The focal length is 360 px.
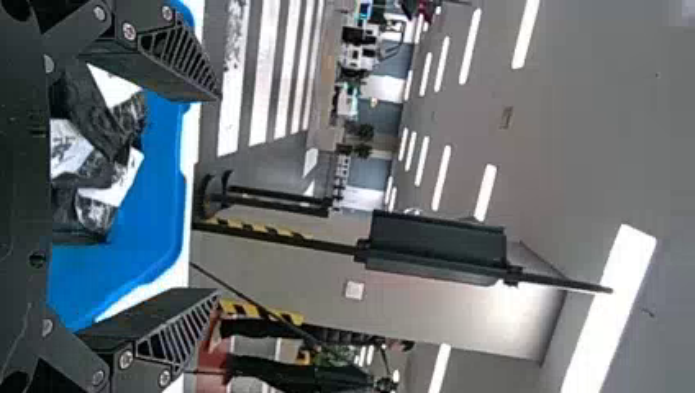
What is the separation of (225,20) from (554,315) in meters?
3.159

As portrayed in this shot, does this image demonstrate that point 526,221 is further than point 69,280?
Yes

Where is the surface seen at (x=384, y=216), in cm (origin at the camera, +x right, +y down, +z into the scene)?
(19.2, 11.5, 187.2)

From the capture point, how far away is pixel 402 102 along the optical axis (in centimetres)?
920.5

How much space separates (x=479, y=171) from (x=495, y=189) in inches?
27.36

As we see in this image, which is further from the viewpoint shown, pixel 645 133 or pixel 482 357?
pixel 482 357

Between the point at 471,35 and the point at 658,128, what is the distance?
191.90 inches

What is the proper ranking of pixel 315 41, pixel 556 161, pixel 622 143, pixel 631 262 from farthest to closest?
pixel 315 41 > pixel 556 161 > pixel 622 143 > pixel 631 262

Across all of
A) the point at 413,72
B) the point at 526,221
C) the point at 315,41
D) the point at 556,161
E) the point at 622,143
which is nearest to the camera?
the point at 622,143

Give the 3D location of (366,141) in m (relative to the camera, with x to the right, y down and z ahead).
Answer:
(0.471, -1.375, 9.097)

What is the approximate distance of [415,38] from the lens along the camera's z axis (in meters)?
8.980

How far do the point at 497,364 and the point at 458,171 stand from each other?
3173mm

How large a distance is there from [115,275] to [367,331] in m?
2.582

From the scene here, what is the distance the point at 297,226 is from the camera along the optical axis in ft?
9.151

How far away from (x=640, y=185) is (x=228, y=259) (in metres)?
2.760

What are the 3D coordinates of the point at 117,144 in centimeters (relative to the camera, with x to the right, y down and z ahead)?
(-20.3, -4.4, 30.9)

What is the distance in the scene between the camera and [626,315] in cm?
200.3

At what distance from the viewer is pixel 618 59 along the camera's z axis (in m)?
2.484

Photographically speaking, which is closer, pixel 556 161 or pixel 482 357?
pixel 556 161

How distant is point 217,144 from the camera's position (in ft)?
8.625

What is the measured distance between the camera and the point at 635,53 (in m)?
2.327

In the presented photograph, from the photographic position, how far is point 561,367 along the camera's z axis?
250.4 cm

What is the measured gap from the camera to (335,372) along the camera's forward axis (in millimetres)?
1874
